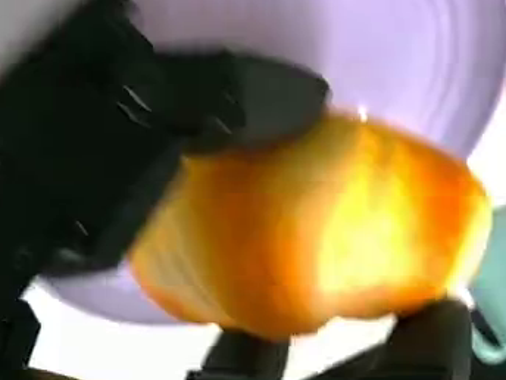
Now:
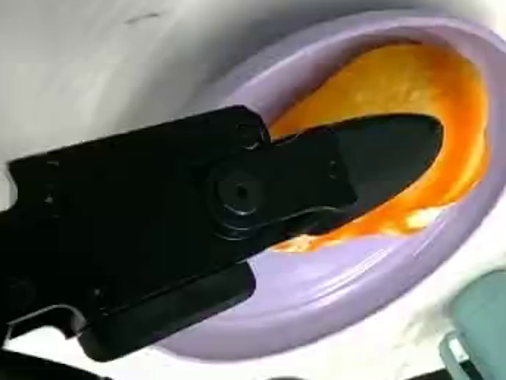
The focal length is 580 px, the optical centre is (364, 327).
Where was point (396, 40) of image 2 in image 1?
out of view
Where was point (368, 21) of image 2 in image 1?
out of view
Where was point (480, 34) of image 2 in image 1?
out of view
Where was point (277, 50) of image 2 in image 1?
out of view
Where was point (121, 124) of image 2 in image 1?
out of view
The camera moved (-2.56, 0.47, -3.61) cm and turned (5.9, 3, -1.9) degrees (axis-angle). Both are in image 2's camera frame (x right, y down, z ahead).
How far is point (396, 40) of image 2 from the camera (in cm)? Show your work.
Match in image 1: out of view, so can't triangulate
Estimated depth ≈ 20.4 cm
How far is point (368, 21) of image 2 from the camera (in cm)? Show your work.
Match in image 1: out of view, so can't triangulate
Estimated depth ≈ 17.4 cm
